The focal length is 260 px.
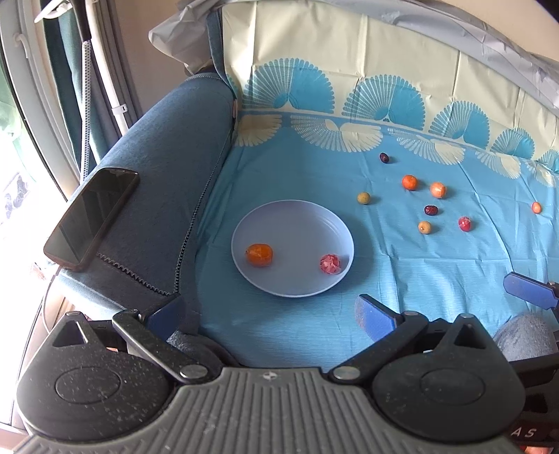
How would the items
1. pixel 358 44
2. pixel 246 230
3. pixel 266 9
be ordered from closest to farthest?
pixel 246 230
pixel 266 9
pixel 358 44

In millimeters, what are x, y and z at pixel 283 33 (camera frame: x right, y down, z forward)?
(30, -539, 551)

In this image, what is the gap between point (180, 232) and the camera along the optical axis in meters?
0.381

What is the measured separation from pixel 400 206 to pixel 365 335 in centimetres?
29.7

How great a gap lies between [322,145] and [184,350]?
572 millimetres

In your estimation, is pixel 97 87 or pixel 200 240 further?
pixel 97 87

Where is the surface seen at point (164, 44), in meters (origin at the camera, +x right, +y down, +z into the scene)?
(-0.305, -0.536, 0.547)

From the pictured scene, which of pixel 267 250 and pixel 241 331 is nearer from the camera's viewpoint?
pixel 241 331

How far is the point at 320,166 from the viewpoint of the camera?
588 millimetres

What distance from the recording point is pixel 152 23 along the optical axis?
647mm

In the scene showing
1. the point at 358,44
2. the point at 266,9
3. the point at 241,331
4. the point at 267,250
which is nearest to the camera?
the point at 241,331

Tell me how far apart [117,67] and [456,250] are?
1.184 m

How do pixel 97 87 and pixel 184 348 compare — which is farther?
pixel 97 87

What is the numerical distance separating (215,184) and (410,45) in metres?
0.677

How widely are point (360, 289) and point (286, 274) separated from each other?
0.392 feet

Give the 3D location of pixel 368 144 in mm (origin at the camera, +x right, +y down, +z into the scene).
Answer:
(265, -245, 652)

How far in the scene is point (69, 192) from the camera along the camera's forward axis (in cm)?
88.1

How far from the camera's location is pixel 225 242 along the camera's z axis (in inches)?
17.40

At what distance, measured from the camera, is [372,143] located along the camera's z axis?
0.654m

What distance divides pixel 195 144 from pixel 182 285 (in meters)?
0.273

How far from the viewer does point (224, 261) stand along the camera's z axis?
1.355ft

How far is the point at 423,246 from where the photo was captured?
1.413ft

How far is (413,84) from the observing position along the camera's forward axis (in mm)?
595
